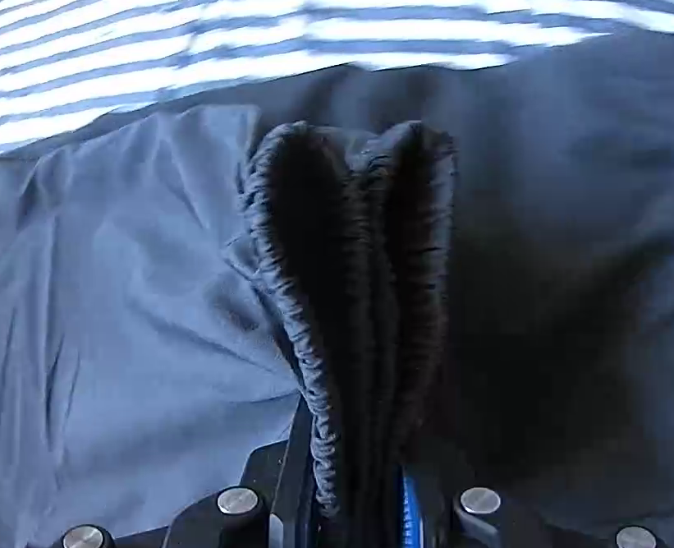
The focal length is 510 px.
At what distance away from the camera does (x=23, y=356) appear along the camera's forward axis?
21.5 cm

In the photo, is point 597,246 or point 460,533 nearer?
point 460,533

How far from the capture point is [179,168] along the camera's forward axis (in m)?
0.21

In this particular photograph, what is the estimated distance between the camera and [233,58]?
9.58 inches

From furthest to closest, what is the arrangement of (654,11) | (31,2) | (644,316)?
1. (31,2)
2. (654,11)
3. (644,316)

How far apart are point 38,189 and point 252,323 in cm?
15.6

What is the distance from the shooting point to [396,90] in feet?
0.67

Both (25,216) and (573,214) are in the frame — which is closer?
(573,214)

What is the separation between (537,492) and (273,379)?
4.06 inches

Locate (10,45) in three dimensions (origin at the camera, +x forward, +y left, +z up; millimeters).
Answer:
(299, 250, 172)

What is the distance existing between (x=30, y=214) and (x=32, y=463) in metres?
0.13

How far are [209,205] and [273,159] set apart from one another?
12.3 cm

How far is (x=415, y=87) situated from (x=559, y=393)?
5.37 inches

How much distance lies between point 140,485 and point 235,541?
5.79 inches

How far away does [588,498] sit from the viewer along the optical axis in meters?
0.16

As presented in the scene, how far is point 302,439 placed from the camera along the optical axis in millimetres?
96

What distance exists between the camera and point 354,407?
91 millimetres

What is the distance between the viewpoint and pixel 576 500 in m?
0.16

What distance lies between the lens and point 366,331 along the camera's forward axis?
0.300 ft

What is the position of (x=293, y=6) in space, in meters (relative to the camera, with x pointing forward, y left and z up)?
(0.244, 0.024, 0.142)

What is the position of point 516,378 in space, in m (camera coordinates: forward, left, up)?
(0.173, -0.064, -0.038)

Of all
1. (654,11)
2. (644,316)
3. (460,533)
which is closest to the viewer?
(460,533)
